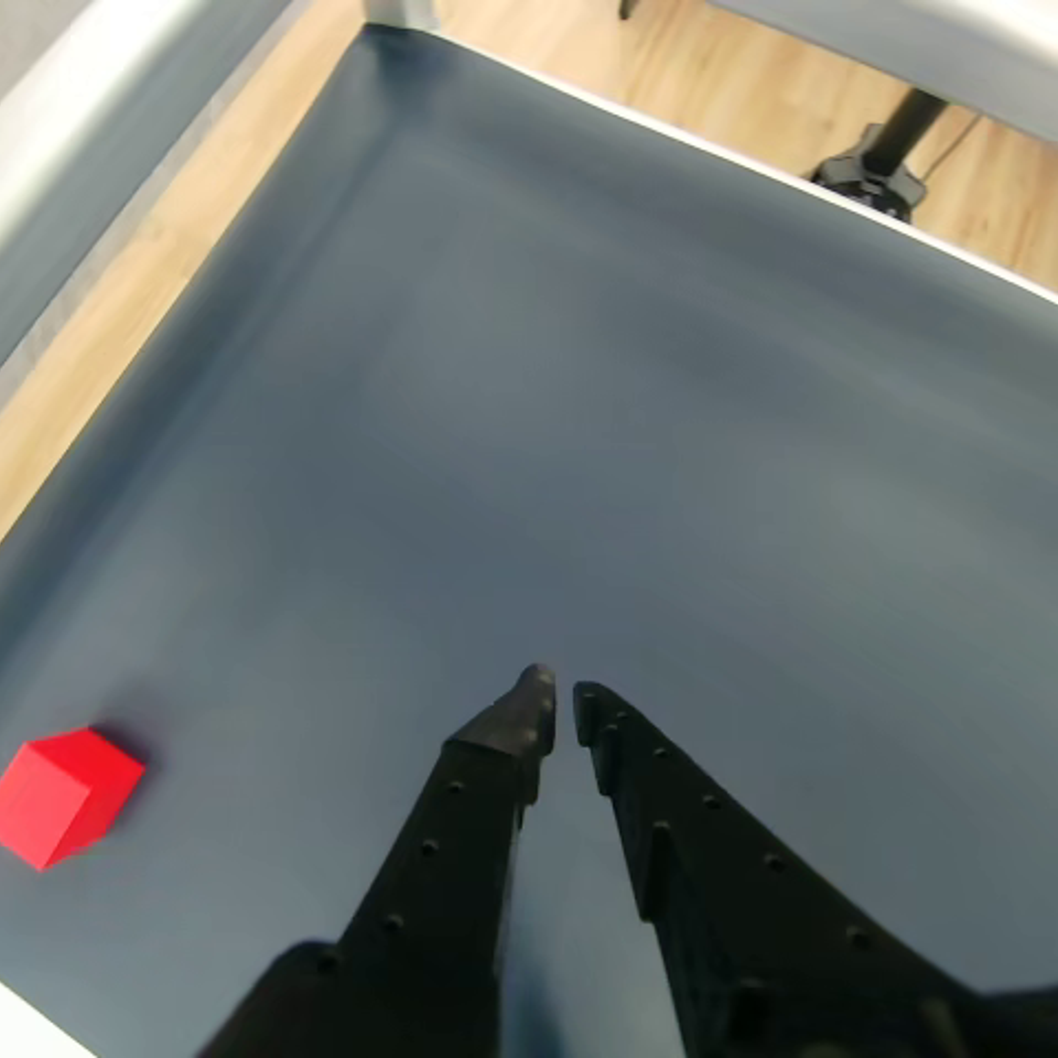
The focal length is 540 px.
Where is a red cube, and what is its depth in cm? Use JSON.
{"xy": [65, 787], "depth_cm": 18.1}
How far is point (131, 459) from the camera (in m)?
0.233
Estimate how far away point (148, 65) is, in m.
0.168
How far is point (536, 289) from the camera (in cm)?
24.3
